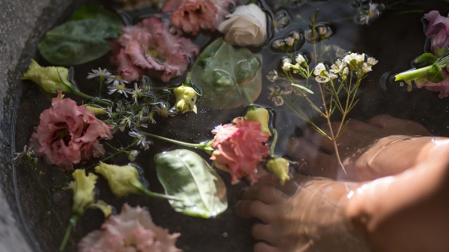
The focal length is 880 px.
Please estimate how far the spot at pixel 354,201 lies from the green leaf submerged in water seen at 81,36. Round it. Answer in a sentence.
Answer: Measured point to point, the spot at pixel 354,201 and the green leaf submerged in water seen at 81,36 are 11 inches apart.
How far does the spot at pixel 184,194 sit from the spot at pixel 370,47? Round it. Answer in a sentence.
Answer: In the real scene, the spot at pixel 370,47 and the spot at pixel 184,194 are separated by 8 inches, point to point.
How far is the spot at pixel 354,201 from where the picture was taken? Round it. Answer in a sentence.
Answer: In this image, the depth of the spot at pixel 354,201 is roughly 27 inches.
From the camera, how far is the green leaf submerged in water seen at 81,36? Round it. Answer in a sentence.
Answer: By my estimate, the green leaf submerged in water seen at 81,36 is 31 inches from the camera.
